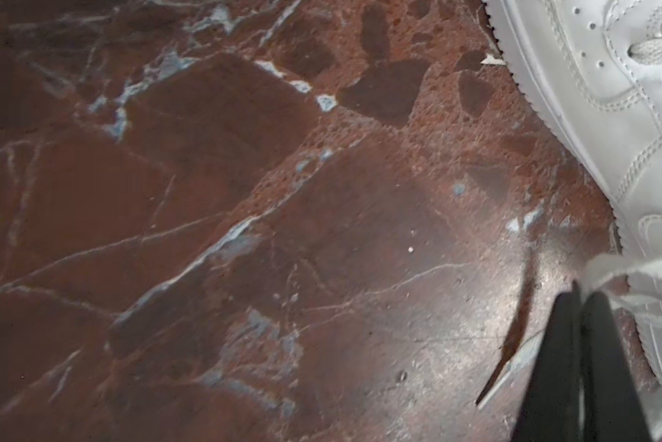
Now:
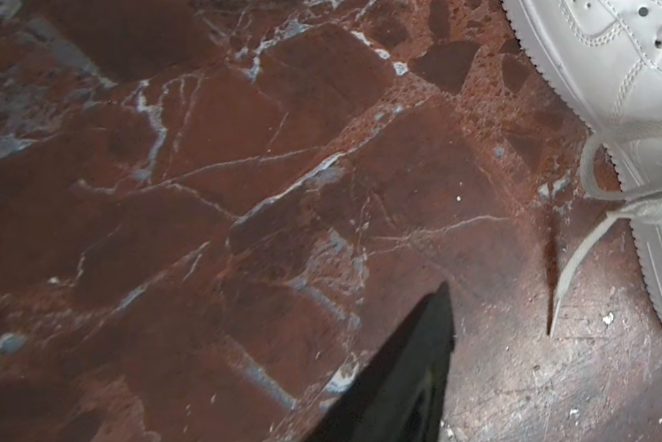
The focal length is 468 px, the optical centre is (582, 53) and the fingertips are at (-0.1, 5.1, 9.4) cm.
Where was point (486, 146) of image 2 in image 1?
[442, 184]
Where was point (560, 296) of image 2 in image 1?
[534, 337]
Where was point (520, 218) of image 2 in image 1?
[486, 261]
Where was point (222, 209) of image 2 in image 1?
[94, 308]
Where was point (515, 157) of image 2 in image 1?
[478, 192]
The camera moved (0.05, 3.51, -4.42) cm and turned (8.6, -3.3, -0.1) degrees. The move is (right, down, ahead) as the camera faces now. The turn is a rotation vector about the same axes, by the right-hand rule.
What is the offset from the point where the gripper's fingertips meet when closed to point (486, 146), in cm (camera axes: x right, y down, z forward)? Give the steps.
In image 1: (442, 184)
Lens distortion: small
Corrected for the turn = (442, 184) rotated by (-8.6, 3.3, 0.1) degrees = (464, 261)
Shift in y = 261 - 146 = 115 px
Pixels from centre = 261 - 53 = 208 px
Depth = (focal length · move down - pixels from centre · move ahead) / shift = (468 · 3.51 - 208 · (-4.42)) / 115 = (1642.68 - (-919.36)) / 115 = 2562.04 / 115 = 22.3 cm
Right of the camera ≈ -4.6 cm
Down from the camera ≈ 4.1 cm
Offset = (right, down, depth) - fingertips = (-4.6, 4.1, 22.3) - (-0.1, 5.1, 9.4) = (-4.5, -1.0, 12.9) cm
Between the fingers? no
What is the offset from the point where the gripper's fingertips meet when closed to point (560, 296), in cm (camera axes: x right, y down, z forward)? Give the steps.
In image 1: (534, 337)
Lens distortion: small
Corrected for the turn = (534, 337) rotated by (-8.6, 3.3, 0.1) degrees = (557, 442)
Shift in y = 442 - 296 = 146 px
Pixels from centre = 442 - 53 = 389 px
Depth = (focal length · move down - pixels from centre · move ahead) / shift = (468 · 3.51 - 389 · (-4.42)) / 146 = (1642.68 - (-1719.38)) / 146 = 3362.06 / 146 = 23.0 cm
Right of the camera ≈ -1.1 cm
Down from the camera ≈ 11.2 cm
Offset = (right, down, depth) - fingertips = (-1.1, 11.2, 23.0) - (-0.1, 5.1, 9.4) = (-1.0, 6.1, 13.6) cm
Between the fingers? no
